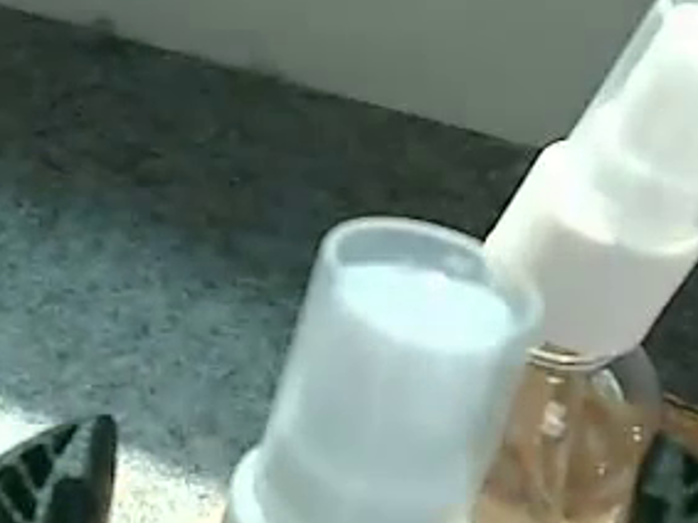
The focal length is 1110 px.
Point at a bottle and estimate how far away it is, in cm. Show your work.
Location: (615, 203)
Edges: (487, 240), (660, 312)
Size in the image = √((660 − 487)² + (312 − 240)²) = 187 px
Real size ≈ 2.2 cm
Distance from the camera = focal length × real size ÷ size in the image = 1110 × 2.2 ÷ 187 = 13.1 cm
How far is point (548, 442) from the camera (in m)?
0.15
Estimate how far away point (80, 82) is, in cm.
37.5
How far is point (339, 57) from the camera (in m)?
0.37
